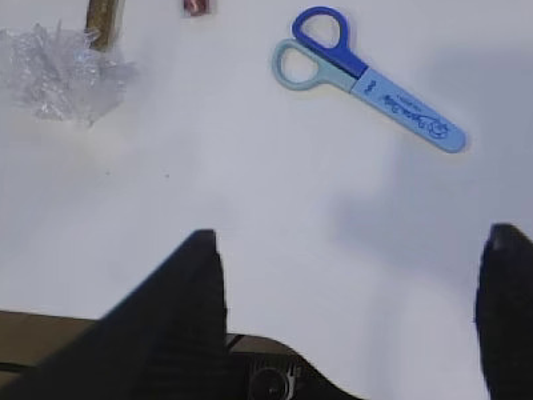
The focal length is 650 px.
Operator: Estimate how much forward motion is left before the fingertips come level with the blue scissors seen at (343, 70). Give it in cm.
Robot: Estimated 24.6 cm.
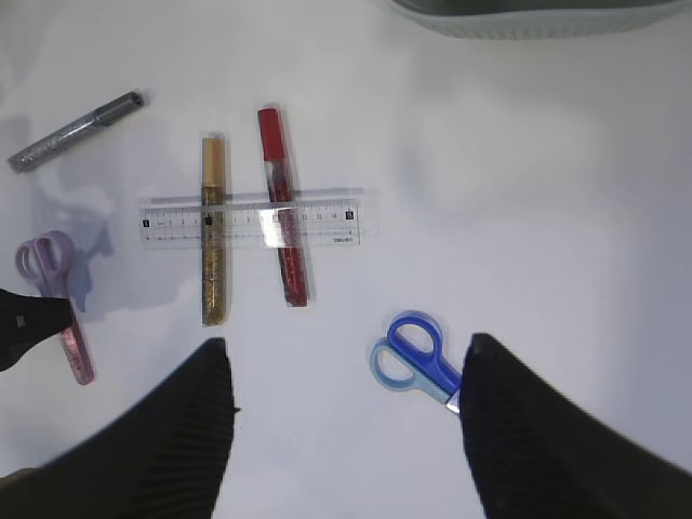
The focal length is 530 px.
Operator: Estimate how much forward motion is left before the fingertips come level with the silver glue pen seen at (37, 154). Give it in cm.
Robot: Estimated 30.1 cm.
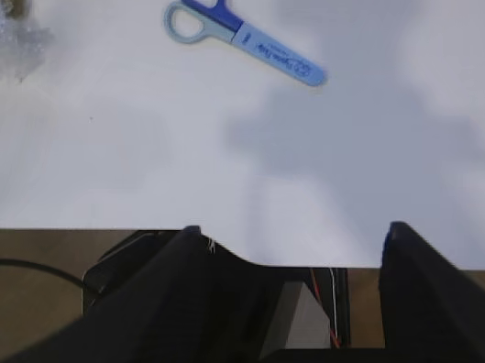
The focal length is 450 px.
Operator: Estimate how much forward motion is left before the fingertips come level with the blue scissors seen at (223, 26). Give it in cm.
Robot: Estimated 22.5 cm.
